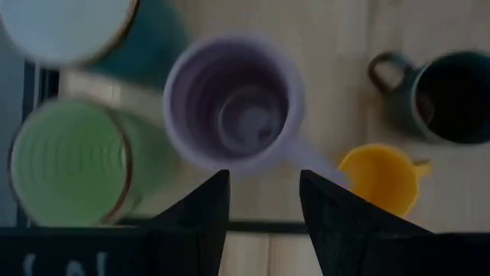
Compute the distance from the fingertips to the green mug at (93, 157). I need it in millimetres. Leave out the unit. 125
Compute the distance from the fingertips to the handle at (390, 57). I need it in millimetres. Leave out the unit. 249
Compute the distance from the fingertips to the dark mug at (438, 100). I need it in millimetres. Leave out the unit. 342
